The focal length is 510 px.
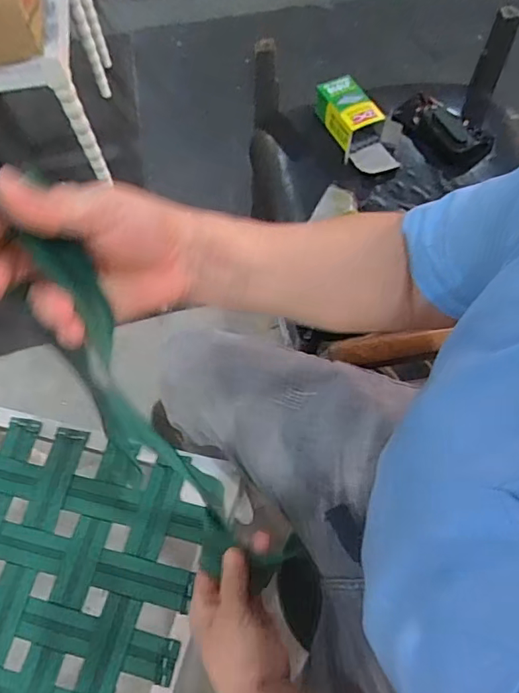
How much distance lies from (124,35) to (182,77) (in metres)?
0.28

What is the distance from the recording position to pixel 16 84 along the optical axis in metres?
1.05

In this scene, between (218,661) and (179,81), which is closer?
(218,661)

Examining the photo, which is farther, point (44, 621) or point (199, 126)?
point (199, 126)

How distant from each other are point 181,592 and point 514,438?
1.559 feet

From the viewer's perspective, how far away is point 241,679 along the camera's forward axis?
1.418 ft

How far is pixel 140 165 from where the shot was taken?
1539 mm

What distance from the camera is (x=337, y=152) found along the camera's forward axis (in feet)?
2.78

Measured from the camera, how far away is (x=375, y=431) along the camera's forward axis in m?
0.54

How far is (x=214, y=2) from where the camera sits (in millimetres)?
1805

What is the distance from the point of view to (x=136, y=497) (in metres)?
0.65

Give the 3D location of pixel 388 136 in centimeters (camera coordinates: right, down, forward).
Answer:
(21.3, -34.5, 84.0)

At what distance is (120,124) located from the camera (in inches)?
59.67

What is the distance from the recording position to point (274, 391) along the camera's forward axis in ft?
1.93

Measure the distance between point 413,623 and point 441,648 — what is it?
0.163ft

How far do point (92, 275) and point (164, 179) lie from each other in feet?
4.39

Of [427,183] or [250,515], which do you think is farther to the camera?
[250,515]

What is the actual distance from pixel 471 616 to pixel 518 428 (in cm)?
10.6

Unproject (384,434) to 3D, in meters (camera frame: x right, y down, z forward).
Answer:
(0.130, 0.091, 0.532)

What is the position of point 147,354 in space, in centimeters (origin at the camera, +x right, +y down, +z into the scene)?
(-13.2, 0.9, 60.4)

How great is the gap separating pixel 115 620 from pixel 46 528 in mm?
144

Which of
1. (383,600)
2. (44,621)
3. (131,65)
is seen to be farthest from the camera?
(131,65)

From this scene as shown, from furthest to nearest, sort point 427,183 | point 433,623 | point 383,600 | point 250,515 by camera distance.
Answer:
point 250,515, point 427,183, point 383,600, point 433,623
